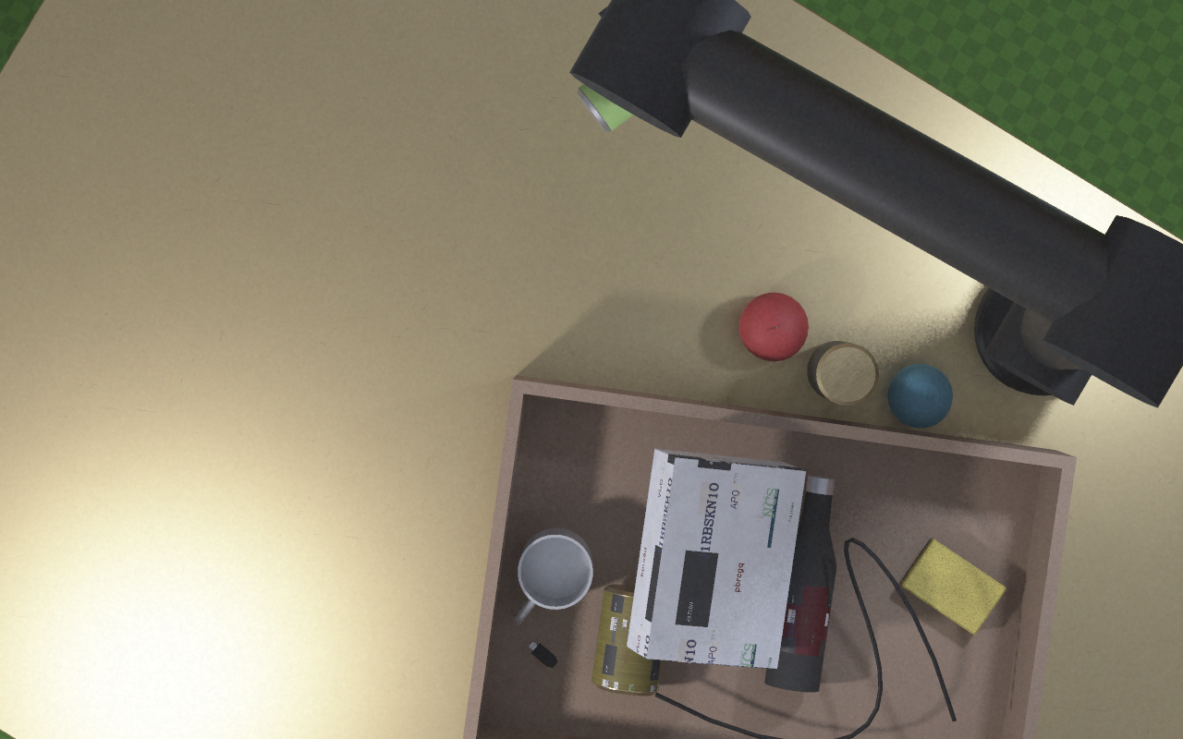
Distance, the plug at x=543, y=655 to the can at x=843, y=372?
0.46 metres
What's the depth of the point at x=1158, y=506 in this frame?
Somewhere near 2.76 metres.
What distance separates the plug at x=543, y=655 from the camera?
2.76 metres or so.
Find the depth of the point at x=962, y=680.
The depth is 2.77 metres.
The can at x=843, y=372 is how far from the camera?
The camera is 2.64 metres from the can at x=843, y=372.
